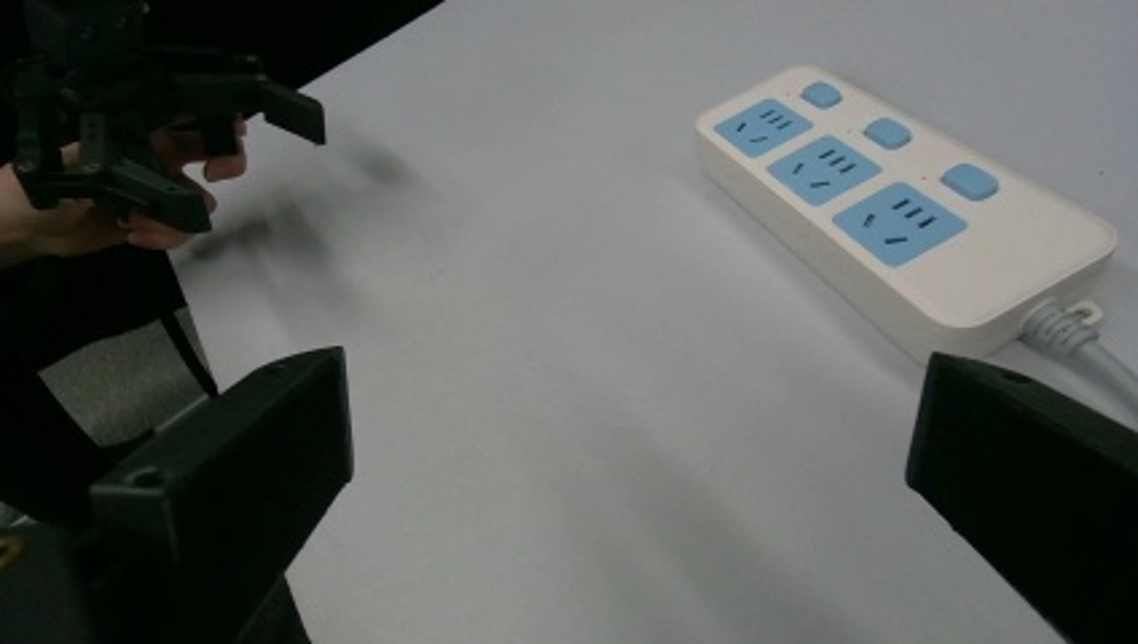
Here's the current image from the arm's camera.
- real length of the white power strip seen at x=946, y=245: 16.1cm.
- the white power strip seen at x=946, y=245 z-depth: 20.6cm.
